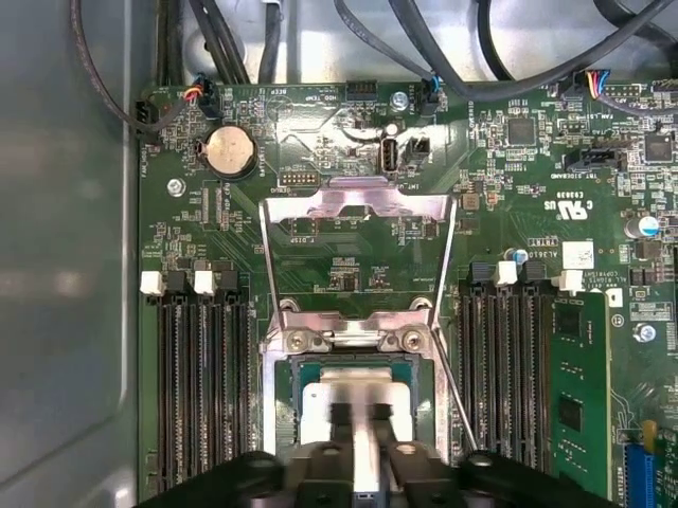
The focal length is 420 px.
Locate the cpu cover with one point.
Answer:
(360, 201)

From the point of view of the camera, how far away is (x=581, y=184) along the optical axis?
17.6cm

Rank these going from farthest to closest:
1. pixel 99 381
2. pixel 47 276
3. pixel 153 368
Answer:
1. pixel 153 368
2. pixel 99 381
3. pixel 47 276

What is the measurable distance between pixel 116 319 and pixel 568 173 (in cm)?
19.4

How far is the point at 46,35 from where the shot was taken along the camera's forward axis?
0.124 meters

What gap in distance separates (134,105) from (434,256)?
14.0 cm

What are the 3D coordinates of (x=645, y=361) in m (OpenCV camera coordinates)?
(0.128, 0.043, 0.172)

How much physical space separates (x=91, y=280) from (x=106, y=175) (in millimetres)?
41

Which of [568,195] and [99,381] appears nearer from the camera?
[99,381]

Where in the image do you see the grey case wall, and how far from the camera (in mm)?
(63, 266), 132 mm

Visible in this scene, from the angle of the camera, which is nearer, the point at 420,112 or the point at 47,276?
the point at 47,276

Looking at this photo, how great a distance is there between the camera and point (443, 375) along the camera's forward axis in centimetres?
17.1

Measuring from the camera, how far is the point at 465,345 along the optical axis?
172 millimetres

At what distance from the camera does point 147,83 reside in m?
0.185

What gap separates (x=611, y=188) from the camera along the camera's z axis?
0.175 meters

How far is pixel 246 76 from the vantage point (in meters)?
0.191

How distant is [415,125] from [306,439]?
13.5cm

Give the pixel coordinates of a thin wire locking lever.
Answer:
[457, 392]

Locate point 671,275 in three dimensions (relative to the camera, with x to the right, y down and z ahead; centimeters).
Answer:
(14.0, 0.7, 17.4)

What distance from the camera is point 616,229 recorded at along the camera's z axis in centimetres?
17.5
